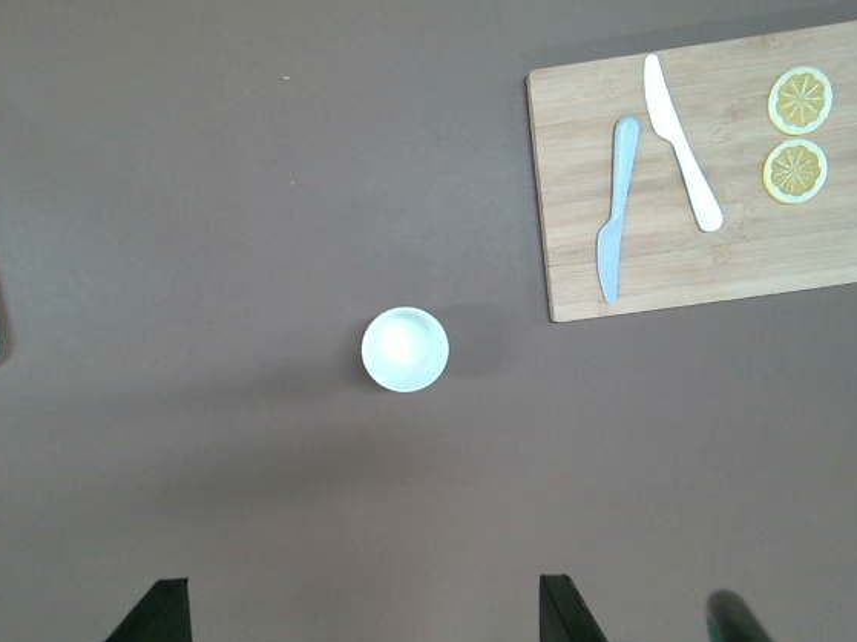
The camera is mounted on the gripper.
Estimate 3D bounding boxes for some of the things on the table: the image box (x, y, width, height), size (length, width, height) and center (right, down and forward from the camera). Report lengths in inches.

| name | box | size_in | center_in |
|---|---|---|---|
| small white bowl | [362, 306, 87, 86] | [3.1, 2.9, 2.5] | [-0.8, 0.9, 22.6] |

